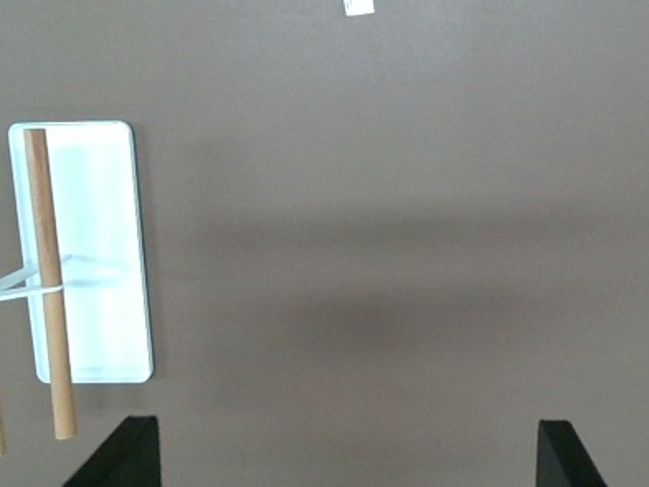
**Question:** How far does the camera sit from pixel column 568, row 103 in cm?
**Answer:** 52

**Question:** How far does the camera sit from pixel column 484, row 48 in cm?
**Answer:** 52

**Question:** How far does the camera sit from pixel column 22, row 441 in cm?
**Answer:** 66

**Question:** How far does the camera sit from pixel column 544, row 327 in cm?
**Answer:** 57

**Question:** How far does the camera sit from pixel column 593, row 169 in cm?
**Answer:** 53

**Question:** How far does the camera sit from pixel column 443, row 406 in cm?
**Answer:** 60

